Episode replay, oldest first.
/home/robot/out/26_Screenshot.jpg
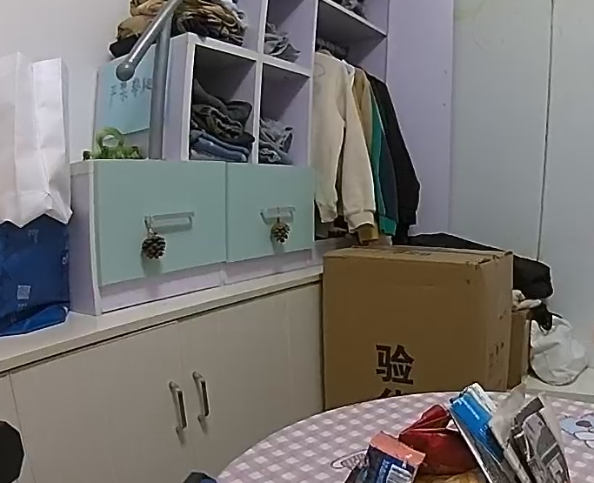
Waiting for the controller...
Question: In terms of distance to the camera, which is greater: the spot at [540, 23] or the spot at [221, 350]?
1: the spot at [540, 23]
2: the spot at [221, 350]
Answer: 1: the spot at [540, 23]

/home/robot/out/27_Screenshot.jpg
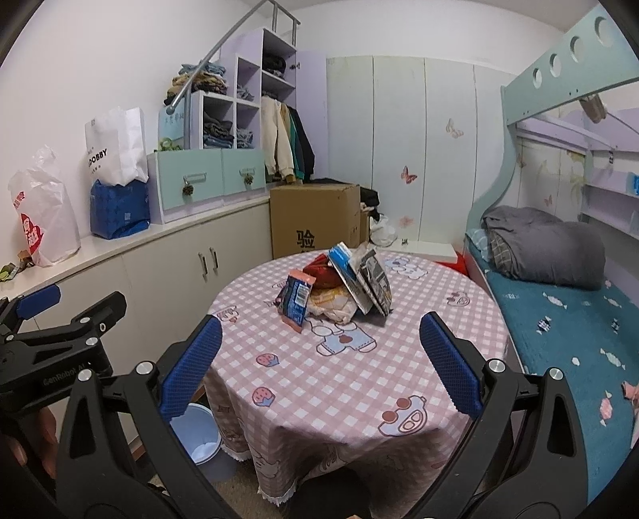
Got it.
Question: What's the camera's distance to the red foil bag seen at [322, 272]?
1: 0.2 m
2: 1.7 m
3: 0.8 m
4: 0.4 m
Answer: 4: 0.4 m

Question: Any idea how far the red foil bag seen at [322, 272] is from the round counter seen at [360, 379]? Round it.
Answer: 0.2 m

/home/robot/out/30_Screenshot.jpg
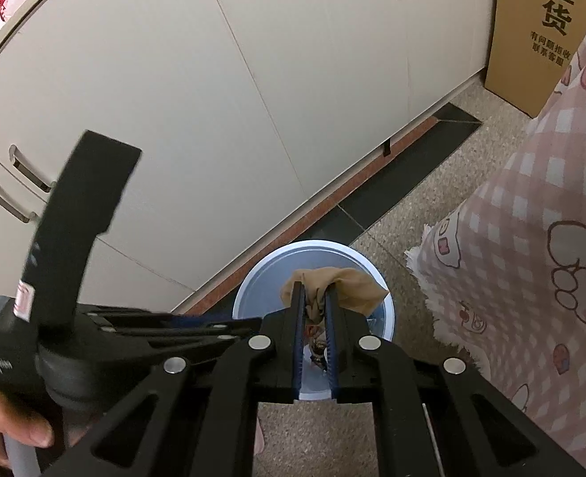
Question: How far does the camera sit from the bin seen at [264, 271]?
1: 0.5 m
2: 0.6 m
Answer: 1: 0.5 m

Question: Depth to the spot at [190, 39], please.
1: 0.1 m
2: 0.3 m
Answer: 2: 0.3 m

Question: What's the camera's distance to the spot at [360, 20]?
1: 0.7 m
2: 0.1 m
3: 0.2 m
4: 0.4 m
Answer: 4: 0.4 m

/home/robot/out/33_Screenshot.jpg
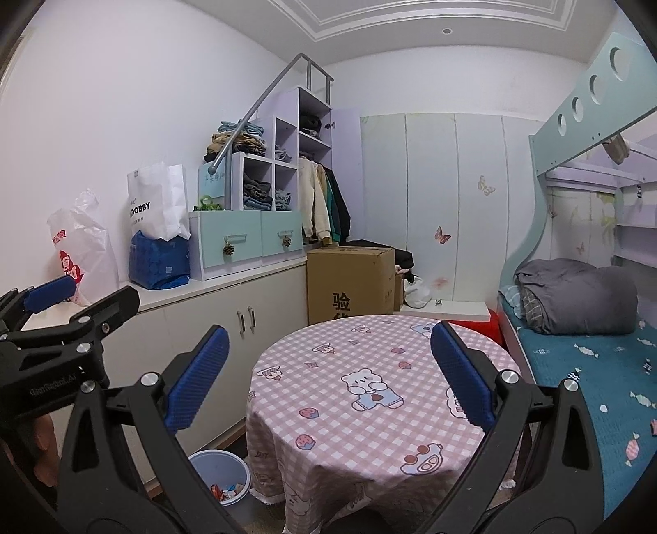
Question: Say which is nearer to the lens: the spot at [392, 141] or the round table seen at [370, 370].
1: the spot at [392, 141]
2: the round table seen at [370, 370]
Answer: 2: the round table seen at [370, 370]

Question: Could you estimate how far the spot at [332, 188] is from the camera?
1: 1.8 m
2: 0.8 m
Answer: 1: 1.8 m

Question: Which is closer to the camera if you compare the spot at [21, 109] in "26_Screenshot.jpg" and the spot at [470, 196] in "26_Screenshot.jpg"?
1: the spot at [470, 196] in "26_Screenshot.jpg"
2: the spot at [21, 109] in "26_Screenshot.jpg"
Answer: 2: the spot at [21, 109] in "26_Screenshot.jpg"

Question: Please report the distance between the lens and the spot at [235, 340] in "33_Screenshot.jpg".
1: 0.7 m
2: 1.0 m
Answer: 2: 1.0 m

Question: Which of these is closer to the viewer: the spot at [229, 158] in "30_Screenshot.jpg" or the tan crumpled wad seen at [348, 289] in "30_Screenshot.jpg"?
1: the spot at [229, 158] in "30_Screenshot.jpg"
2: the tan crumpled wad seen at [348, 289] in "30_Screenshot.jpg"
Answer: 2: the tan crumpled wad seen at [348, 289] in "30_Screenshot.jpg"

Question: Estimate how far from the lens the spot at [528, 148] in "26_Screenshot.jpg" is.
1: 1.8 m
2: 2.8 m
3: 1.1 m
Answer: 1: 1.8 m

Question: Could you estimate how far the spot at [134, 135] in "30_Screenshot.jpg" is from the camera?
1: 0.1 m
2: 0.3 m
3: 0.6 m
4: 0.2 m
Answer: 2: 0.3 m

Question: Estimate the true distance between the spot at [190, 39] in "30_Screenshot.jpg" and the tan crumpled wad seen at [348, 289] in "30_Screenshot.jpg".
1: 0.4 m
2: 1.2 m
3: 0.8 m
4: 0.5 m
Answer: 1: 0.4 m

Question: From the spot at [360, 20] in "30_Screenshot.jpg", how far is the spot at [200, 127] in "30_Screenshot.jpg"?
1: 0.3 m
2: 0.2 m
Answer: 1: 0.3 m

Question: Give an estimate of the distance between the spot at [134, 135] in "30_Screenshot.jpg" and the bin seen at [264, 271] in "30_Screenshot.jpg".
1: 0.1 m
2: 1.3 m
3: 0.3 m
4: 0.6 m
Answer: 3: 0.3 m

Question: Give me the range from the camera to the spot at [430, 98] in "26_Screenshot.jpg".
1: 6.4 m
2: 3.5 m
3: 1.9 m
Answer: 3: 1.9 m

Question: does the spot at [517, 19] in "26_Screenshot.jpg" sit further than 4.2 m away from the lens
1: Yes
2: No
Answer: 2: No

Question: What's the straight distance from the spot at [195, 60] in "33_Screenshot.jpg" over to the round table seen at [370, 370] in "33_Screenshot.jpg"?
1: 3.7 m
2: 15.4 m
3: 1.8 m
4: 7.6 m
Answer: 3: 1.8 m

